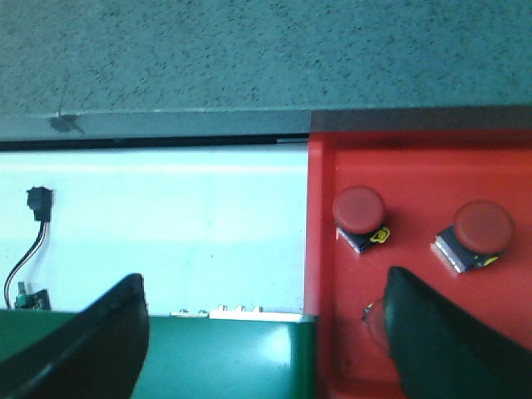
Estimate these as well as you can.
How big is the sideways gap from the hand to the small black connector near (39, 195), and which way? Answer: left by 24 cm
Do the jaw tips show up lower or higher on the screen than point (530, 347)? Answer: higher
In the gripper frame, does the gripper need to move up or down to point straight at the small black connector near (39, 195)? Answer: down
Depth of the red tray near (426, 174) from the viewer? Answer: roughly 38 cm
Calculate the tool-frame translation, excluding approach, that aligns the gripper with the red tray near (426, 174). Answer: right by 14 cm, down by 5 cm
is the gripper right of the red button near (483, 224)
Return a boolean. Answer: false
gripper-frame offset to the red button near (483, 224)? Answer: right by 15 cm, down by 5 cm, forward by 16 cm
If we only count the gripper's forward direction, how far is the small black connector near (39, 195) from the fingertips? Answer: roughly 31 cm
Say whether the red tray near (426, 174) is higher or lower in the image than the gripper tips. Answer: higher
